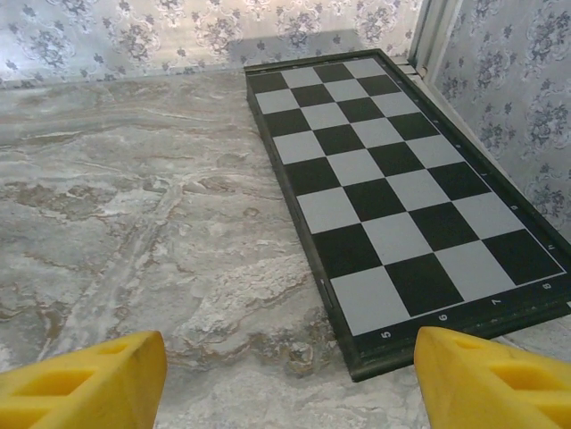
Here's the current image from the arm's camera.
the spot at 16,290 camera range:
277 mm
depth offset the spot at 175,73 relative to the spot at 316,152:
200 mm
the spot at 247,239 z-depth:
308 mm
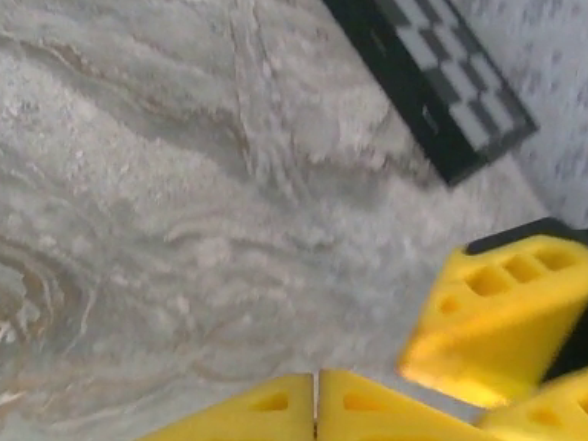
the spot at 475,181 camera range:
554 mm
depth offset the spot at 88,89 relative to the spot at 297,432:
226 mm
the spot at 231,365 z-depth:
280 mm
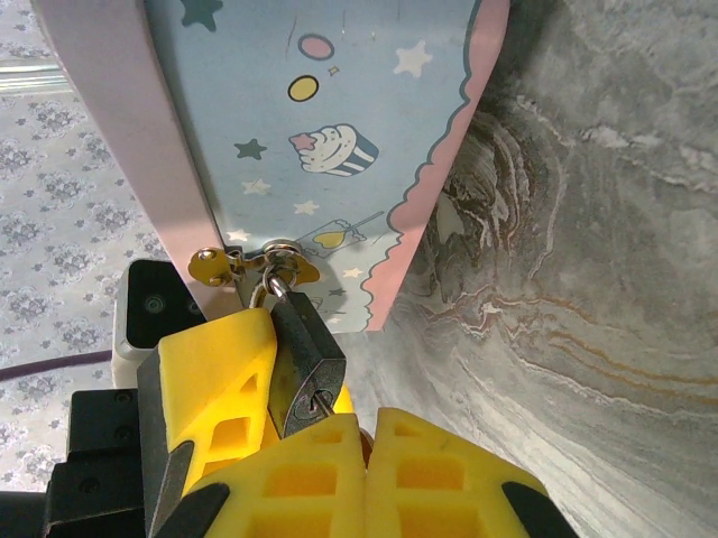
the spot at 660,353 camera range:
76 mm
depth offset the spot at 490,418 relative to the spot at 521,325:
28 mm
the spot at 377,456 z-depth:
71 mm
